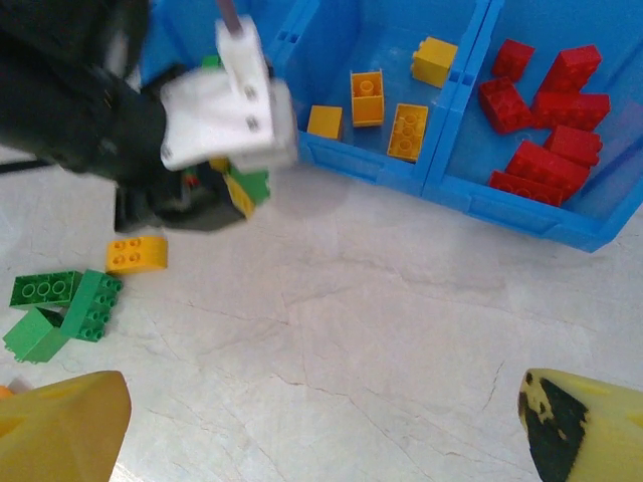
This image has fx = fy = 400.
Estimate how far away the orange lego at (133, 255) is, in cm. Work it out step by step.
Physical size: about 5.7 cm
Edges: (107, 259), (167, 251)
Size in the image = sqrt((167 - 107)^2 + (259 - 251)^2) = 61 px
Distance = focal length * physical size / size in the image = 400 * 5.7 / 61 = 37.4 cm
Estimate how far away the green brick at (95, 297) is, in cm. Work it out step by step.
Physical size: about 6.2 cm
Edges: (79, 338), (105, 274)
Size in the image = sqrt((105 - 79)^2 + (338 - 274)^2) = 69 px
Distance = focal length * physical size / size in the image = 400 * 6.2 / 69 = 35.9 cm
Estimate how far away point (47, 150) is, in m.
0.19
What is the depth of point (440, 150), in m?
0.32
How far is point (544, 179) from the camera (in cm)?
36.6
